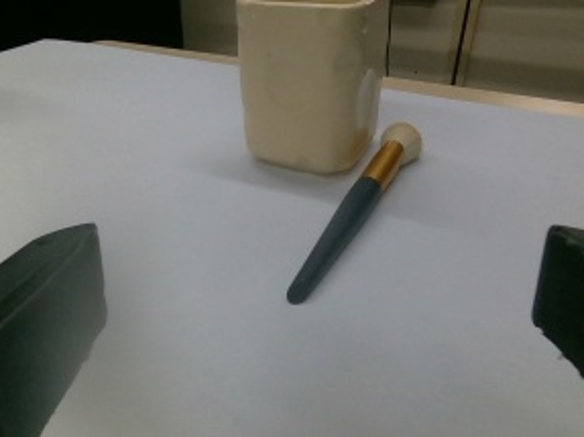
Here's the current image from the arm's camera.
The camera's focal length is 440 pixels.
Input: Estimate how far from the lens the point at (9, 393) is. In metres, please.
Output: Its depth is about 0.059 metres.
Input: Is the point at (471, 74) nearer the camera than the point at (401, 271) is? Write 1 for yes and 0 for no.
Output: 0
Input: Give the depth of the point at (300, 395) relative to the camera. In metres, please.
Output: It's about 0.169 metres away.
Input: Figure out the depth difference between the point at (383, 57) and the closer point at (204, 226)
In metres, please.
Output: By about 0.046 metres.
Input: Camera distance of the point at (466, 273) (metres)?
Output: Its depth is about 0.223 metres.
